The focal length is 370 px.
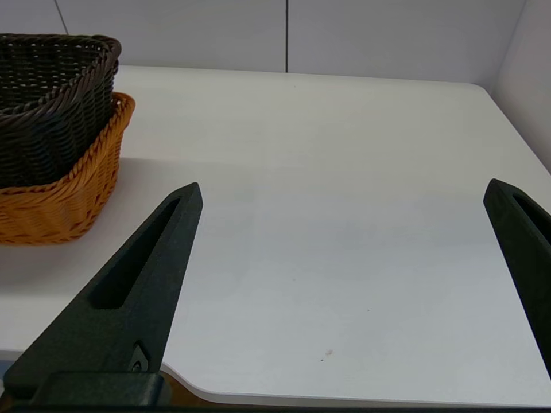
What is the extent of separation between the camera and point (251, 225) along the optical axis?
401mm

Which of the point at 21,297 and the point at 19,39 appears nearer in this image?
the point at 21,297

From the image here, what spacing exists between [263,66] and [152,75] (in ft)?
0.695

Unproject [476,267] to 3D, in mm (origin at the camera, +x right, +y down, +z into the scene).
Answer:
(197, 59, 345)

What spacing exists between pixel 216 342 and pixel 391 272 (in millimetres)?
170

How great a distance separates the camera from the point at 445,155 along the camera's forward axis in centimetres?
50.7

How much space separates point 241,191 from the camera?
44.9cm

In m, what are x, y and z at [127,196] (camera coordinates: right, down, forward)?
(-0.170, -0.011, 0.445)

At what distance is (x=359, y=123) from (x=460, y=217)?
9.56 inches

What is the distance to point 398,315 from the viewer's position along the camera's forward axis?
307mm

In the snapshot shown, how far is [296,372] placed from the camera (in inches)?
10.72

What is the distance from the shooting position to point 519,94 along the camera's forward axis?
0.604 m

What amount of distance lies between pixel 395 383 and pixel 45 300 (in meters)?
0.295

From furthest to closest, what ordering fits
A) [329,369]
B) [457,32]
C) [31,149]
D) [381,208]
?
1. [457,32]
2. [381,208]
3. [31,149]
4. [329,369]

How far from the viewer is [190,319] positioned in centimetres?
31.2

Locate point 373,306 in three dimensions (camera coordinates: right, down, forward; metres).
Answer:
(0.085, 0.087, 0.314)

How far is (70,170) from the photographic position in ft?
1.177

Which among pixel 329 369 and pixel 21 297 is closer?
pixel 329 369

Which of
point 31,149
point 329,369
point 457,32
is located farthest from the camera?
point 457,32

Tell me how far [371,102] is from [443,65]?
177 mm

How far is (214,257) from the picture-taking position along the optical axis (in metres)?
0.365

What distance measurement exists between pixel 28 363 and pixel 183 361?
232 millimetres

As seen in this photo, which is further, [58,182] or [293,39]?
[293,39]
